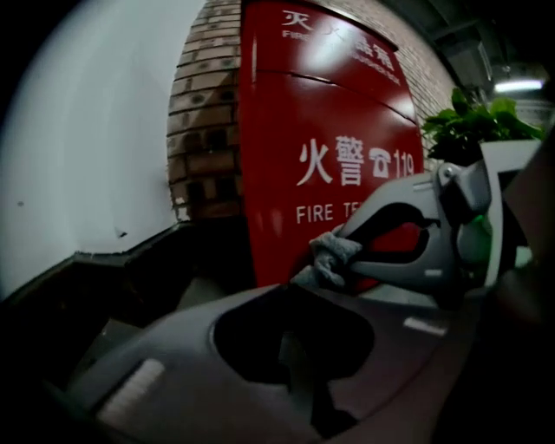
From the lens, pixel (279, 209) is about 131mm away.
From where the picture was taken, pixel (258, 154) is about 115mm away.
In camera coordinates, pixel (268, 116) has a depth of 109mm.
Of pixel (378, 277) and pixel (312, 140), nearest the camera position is pixel (378, 277).
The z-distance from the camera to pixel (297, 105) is 111mm.
